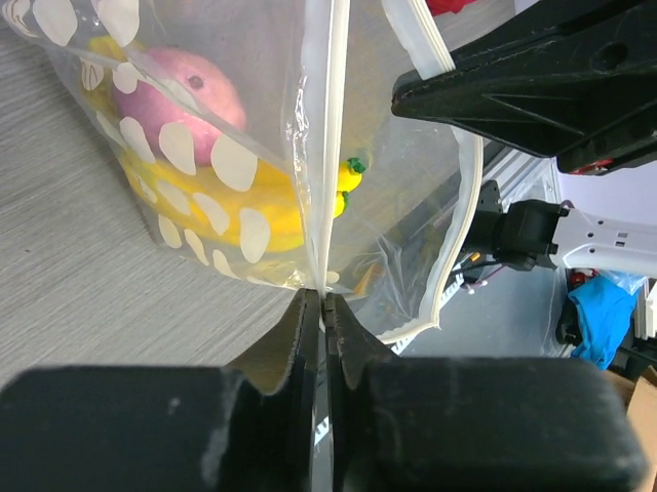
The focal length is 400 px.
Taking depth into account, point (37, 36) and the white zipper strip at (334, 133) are 10 in apart.
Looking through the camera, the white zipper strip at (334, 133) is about 5 in away.
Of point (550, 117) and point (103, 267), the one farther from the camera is point (103, 267).
